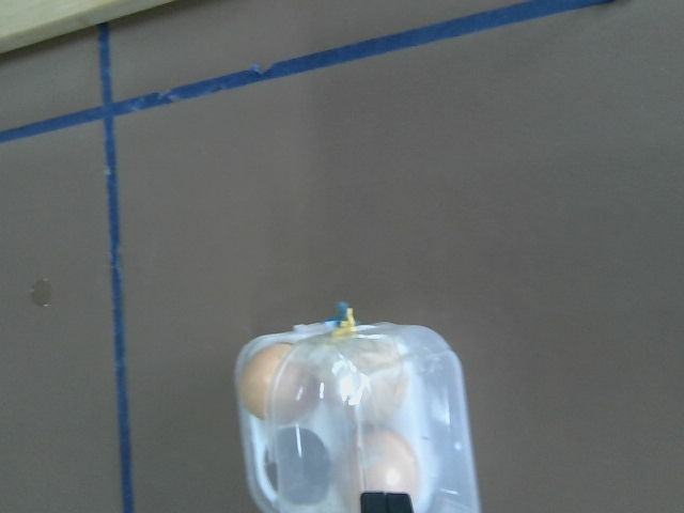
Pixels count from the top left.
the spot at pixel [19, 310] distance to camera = 40.1 centimeters
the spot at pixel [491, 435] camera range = 27.2 centimeters
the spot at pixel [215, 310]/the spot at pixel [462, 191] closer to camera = the spot at pixel [462, 191]
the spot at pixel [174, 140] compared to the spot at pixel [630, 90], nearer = the spot at pixel [630, 90]
